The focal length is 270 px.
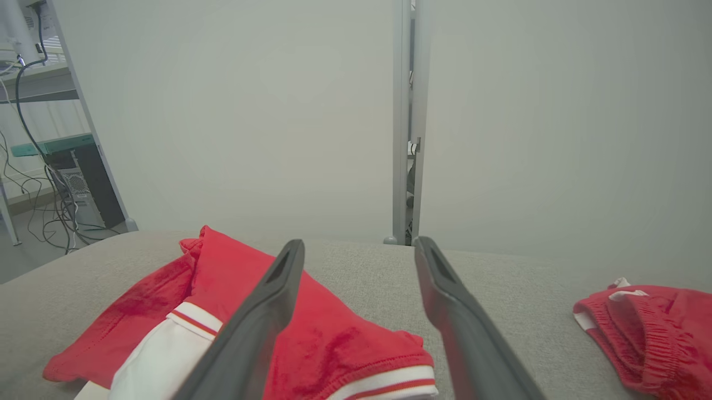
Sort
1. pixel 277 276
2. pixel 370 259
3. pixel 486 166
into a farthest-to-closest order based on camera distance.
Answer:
pixel 486 166 > pixel 370 259 > pixel 277 276

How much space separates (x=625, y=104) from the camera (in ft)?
1.625

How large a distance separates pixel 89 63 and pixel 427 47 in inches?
34.92

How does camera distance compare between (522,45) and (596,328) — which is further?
(522,45)

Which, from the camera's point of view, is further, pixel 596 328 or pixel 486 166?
pixel 486 166

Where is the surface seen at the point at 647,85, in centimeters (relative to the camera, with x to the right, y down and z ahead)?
(53.5, -20.8, 47.6)

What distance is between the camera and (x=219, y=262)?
32.4 cm

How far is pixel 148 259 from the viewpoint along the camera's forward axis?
16.81 inches

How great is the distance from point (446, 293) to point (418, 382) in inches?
4.61

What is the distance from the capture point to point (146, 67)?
2.304ft

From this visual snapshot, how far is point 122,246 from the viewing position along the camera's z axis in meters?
0.491

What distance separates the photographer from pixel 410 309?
0.290m

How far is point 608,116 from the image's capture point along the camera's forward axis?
1.674ft

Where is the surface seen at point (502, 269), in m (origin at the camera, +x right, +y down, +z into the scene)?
(0.197, 0.096, 0.366)

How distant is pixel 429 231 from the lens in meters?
0.698

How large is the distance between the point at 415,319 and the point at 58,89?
1.152m

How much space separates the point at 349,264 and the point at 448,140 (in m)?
0.384

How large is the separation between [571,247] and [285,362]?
68.8cm

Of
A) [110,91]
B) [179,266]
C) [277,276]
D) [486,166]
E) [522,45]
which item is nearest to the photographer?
[277,276]

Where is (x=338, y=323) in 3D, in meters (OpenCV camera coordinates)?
(-0.012, 0.087, 0.190)

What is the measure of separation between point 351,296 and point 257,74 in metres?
0.590

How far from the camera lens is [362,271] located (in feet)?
1.190
